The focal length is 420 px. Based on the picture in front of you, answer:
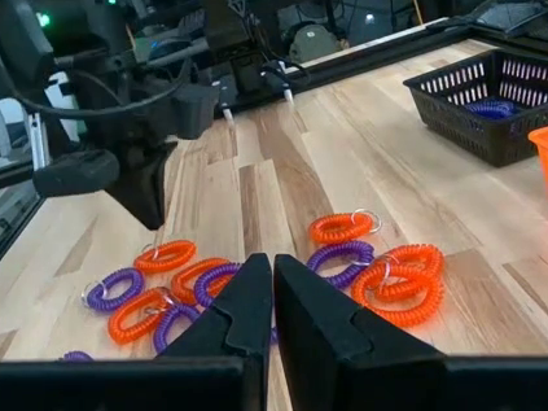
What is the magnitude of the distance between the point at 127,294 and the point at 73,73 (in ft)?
0.626

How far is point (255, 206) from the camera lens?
1.446 feet

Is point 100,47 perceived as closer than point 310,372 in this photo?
No

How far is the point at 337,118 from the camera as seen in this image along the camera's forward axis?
58.2 cm

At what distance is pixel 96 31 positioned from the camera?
289mm

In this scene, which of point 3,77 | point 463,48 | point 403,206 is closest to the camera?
point 3,77

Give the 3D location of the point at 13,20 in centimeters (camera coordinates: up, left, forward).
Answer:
(10.5, 14.8, 22.1)

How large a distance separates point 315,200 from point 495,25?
48.7 centimetres

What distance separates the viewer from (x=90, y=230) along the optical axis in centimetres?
49.7

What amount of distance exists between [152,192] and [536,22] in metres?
0.554

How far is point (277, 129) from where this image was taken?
0.610m

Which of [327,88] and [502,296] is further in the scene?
[327,88]

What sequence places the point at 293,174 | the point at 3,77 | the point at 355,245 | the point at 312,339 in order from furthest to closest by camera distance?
the point at 293,174 > the point at 355,245 > the point at 3,77 > the point at 312,339

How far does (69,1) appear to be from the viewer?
0.880 feet

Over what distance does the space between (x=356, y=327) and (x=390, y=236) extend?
0.290 m

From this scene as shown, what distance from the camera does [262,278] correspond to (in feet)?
0.290

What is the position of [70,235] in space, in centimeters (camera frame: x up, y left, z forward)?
(-3.7, 25.4, 50.1)

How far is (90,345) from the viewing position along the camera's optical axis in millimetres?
325

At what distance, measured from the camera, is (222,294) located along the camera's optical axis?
0.079 meters

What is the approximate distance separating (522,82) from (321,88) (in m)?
0.319

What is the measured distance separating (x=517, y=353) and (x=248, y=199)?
28.4 cm

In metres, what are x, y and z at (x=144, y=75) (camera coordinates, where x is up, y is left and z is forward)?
(0.108, 0.109, 0.340)

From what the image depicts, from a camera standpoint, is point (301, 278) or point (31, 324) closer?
point (301, 278)
